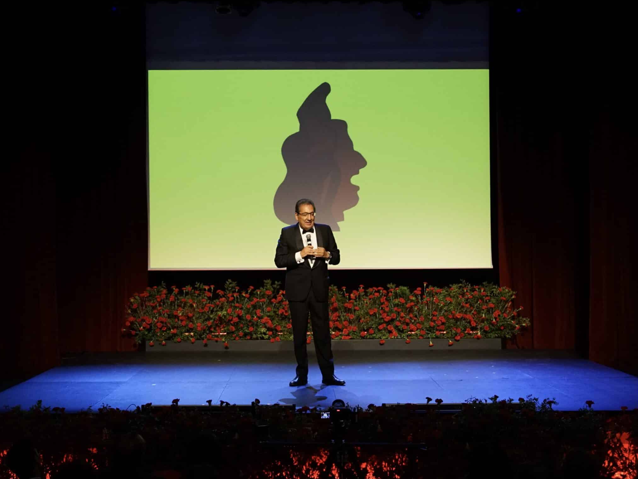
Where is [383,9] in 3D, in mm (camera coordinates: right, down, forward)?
(847, -3010, 10153)

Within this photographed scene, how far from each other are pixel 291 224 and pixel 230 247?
2.80ft

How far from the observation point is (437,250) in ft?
32.7

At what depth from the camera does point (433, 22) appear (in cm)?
1017

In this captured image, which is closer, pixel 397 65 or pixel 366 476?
pixel 366 476

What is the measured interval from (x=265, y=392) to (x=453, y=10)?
5.94 meters

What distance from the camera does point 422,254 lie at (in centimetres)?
996

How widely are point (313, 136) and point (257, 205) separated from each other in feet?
3.81

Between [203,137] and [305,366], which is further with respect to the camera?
[203,137]

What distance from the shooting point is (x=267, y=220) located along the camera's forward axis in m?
9.98

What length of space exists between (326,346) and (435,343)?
2.89 m

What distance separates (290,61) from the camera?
10082 mm

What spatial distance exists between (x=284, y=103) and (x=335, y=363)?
3550mm

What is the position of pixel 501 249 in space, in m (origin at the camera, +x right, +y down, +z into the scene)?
(2.36, 0.13, 9.95)

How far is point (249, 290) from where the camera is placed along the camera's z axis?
986 cm

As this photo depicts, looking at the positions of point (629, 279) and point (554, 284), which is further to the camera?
point (554, 284)

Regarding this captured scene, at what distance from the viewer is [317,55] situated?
398 inches

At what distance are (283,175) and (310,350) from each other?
2.31 meters

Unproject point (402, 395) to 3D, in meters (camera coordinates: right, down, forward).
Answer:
(0.72, 1.35, 6.62)

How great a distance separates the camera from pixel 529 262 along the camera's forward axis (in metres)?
9.94

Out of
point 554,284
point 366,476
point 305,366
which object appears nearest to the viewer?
point 366,476

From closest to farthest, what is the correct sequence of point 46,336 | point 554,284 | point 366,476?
point 366,476 → point 46,336 → point 554,284

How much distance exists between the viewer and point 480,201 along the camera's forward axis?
10000mm
